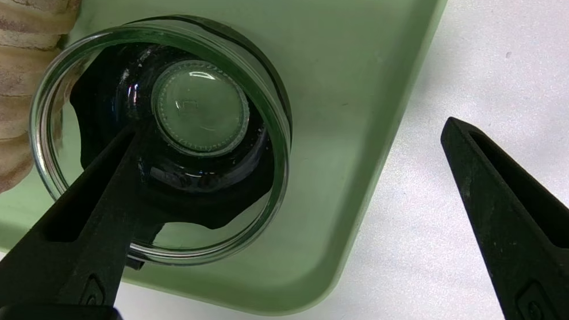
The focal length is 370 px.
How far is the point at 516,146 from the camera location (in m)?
0.151

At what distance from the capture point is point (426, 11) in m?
0.128

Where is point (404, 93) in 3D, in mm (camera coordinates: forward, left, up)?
(139, -44, 25)

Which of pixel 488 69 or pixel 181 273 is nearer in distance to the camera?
pixel 488 69

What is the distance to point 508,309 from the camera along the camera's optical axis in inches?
3.44

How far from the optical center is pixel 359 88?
143mm

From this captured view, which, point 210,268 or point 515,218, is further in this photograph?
point 210,268

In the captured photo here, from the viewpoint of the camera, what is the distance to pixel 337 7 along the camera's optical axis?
0.428 feet

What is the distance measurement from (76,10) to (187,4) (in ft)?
0.134

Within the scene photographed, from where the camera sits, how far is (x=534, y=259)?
3.07 inches

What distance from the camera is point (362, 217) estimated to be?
160 mm

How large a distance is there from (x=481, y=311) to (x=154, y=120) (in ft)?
0.583

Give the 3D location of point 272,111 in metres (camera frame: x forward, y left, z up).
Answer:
(0.099, 0.003, 0.013)

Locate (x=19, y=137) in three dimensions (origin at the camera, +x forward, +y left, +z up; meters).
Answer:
(0.137, 0.102, 0.009)

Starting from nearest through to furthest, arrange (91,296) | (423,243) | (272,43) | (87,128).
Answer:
1. (91,296)
2. (87,128)
3. (272,43)
4. (423,243)

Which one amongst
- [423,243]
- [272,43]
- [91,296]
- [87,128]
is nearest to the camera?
[91,296]

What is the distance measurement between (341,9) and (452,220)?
0.103 metres

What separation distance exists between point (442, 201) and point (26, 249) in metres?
0.150

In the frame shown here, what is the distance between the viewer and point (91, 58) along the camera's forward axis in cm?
10.2

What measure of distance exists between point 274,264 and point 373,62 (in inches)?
4.12

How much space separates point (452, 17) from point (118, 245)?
0.422 feet

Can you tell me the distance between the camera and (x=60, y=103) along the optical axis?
10.4 centimetres

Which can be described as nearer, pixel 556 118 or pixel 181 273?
pixel 556 118
